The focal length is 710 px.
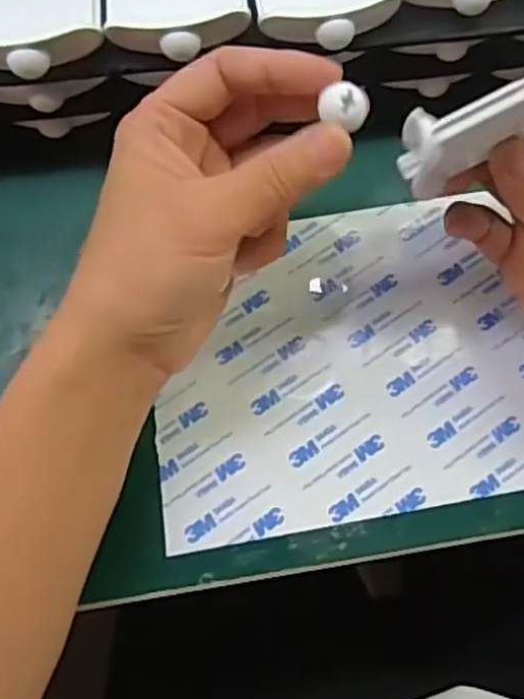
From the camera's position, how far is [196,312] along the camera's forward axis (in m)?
0.25

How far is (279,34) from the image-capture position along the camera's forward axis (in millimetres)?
283

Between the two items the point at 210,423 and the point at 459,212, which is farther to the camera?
the point at 210,423

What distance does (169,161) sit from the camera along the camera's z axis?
245 millimetres

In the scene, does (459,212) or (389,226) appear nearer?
(459,212)

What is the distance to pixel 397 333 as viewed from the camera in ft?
1.04

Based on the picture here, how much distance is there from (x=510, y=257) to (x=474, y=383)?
57 mm

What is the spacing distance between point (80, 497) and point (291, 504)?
0.281 feet

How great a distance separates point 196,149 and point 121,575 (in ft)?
0.56

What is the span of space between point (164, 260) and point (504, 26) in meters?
0.19

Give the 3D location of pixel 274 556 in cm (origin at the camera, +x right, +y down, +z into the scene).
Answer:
(0.6, 8.2, 30.3)

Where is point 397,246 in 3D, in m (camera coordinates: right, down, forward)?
(0.063, -0.048, 0.326)

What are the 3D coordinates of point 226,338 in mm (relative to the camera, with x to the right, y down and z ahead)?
(-15, -6, 325)

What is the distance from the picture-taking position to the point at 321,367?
1.043ft

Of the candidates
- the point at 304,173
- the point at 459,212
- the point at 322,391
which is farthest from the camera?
the point at 322,391

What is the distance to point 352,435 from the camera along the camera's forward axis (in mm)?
310

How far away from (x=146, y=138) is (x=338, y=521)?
0.557ft

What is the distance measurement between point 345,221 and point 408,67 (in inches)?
3.32

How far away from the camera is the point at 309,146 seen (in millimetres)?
233

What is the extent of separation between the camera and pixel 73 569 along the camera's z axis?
280 millimetres

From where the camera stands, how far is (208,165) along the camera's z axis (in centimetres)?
26.7

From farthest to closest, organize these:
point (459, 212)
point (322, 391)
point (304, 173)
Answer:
point (322, 391)
point (459, 212)
point (304, 173)
